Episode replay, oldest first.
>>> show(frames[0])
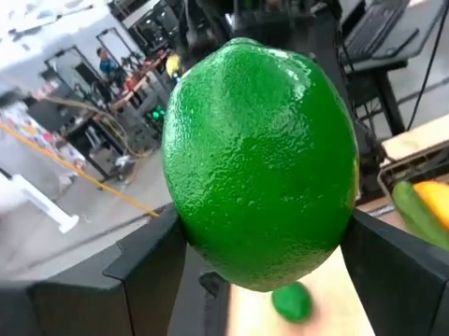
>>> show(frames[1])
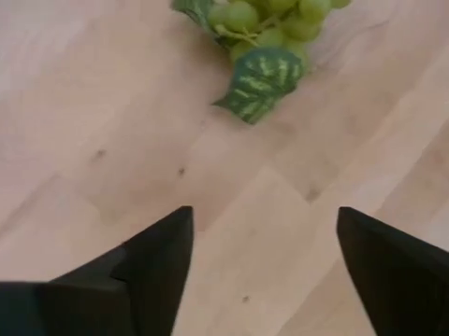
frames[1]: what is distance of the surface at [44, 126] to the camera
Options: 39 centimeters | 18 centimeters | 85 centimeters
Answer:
18 centimeters
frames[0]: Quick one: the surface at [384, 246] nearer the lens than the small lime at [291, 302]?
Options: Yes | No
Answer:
Yes
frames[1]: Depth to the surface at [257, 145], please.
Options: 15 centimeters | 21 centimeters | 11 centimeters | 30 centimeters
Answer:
21 centimeters
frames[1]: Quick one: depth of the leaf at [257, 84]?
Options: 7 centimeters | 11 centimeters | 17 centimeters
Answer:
17 centimeters
